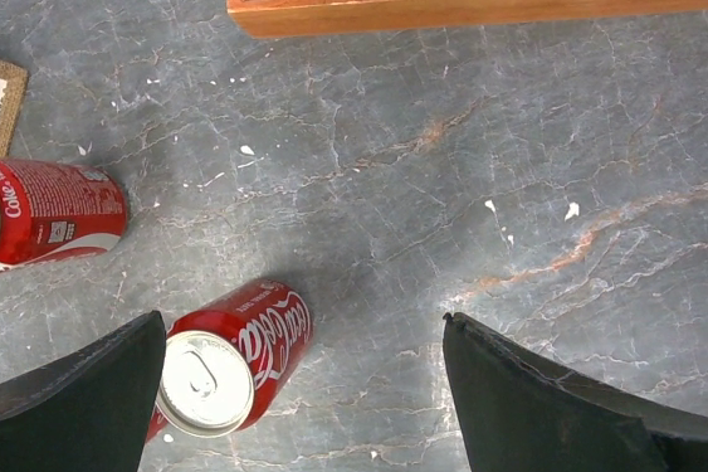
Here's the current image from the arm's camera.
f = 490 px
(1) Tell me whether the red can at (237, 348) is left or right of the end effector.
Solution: left
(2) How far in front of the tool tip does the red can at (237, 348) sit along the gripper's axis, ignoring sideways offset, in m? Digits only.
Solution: 0.04
